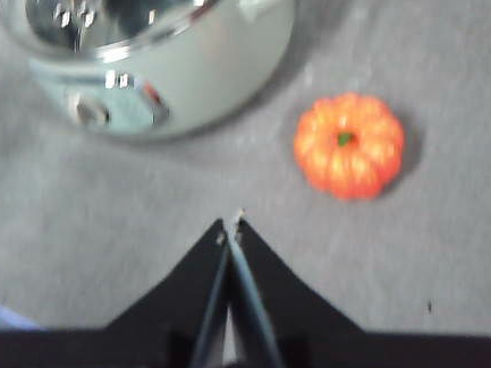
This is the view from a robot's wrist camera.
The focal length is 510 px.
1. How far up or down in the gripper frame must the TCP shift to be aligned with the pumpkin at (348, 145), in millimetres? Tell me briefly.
Move the gripper 71mm down.
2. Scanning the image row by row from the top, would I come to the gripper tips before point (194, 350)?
Yep.
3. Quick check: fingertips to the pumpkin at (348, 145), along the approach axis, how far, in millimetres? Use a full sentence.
Along the tool axis, the pumpkin at (348, 145) sits beyond the tool tip by 229mm.
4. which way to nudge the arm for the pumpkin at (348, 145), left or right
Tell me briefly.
Measured against the claw, the pumpkin at (348, 145) lies right.
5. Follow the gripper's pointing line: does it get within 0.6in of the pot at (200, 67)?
Nope
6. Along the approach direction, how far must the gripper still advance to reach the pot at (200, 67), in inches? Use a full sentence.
The pot at (200, 67) lies ahead of the gripper tips, along the gripper axis, by 10.6in.
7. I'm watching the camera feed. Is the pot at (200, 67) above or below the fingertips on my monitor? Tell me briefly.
The pot at (200, 67) appears above the fingertips in the camera image.
